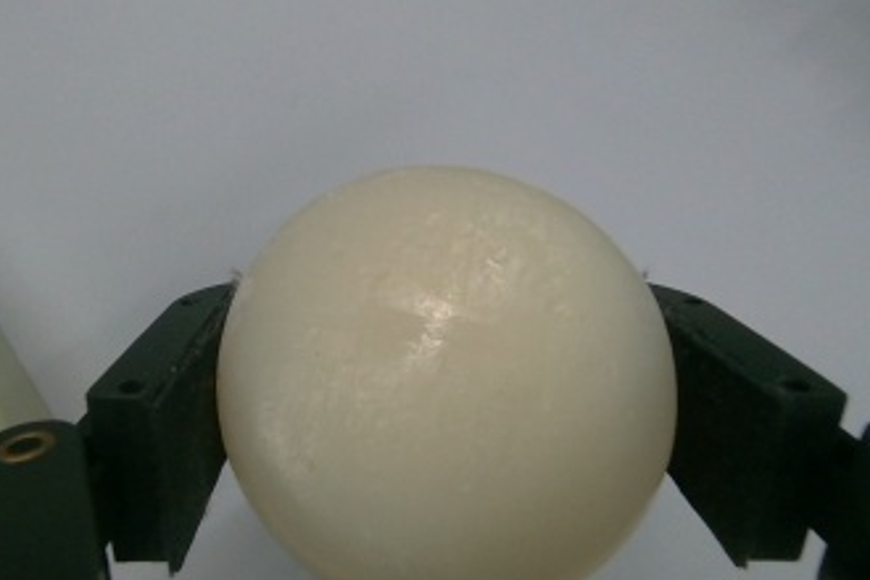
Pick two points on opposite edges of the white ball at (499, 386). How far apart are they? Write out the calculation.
Real span ~ 6.0 cm
Opposite edges: (220, 386), (673, 386)
Span in pixels = 673 - 220 = 453 px
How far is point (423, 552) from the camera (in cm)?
6.5
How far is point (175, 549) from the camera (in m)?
0.071
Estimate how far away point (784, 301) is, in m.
0.182
